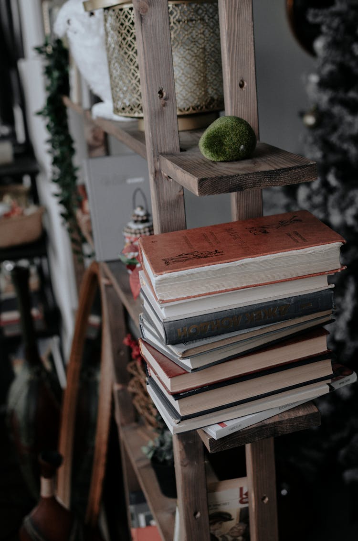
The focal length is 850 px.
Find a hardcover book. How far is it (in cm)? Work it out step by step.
Pixel: (239, 254)
Edges: (143, 267), (342, 241)
Size in pixels = sqrt((342 - 143)^2 + (267 - 241)^2) = 201 px
True size ≈ 22.9 cm
Depth = focal length * true size / size in pixels = 850 * 22.9 / 201 = 96.8 cm
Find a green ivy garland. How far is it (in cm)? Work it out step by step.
Pixel: (61, 135)
Edges: (46, 37), (75, 253)
Size in pixels = sqrt((75 - 46)^2 + (253 - 37)^2) = 218 px
True size ≈ 51.6 cm
Depth = focal length * true size / size in pixels = 850 * 51.6 / 218 = 201.2 cm
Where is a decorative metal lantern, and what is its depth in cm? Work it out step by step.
Pixel: (135, 231)
Edges: (129, 265), (142, 191)
Size in pixels = sqrt((142 - 129)^2 + (265 - 191)^2) = 75 px
True size ≈ 12.2 cm
Depth = focal length * true size / size in pixels = 850 * 12.2 / 75 = 138.3 cm
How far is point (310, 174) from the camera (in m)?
0.926
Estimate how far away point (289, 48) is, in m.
1.857
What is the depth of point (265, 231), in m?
1.011
